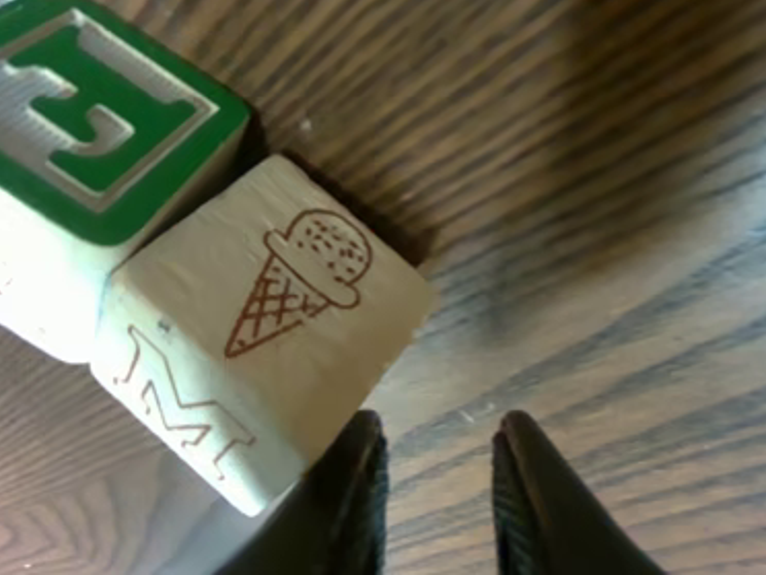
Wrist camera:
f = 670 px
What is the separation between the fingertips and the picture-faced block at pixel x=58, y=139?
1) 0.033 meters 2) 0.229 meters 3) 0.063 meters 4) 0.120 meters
3) 0.063 meters
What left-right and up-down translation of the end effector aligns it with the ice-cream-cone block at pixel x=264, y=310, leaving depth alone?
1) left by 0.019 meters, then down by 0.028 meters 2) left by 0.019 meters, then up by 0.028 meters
2) left by 0.019 meters, then up by 0.028 meters
